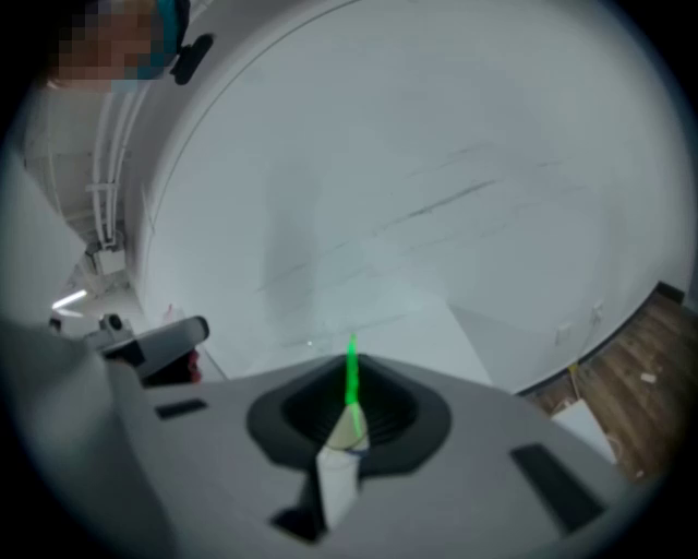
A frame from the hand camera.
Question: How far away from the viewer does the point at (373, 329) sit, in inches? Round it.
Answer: 23 inches

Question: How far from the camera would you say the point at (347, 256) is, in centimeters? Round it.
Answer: 54 centimeters

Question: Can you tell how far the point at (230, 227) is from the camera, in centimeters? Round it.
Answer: 64 centimeters

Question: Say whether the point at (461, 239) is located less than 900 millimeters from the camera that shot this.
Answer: yes

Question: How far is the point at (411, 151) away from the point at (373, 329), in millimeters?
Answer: 587 millimeters

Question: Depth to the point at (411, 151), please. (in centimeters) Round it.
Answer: 39 centimeters

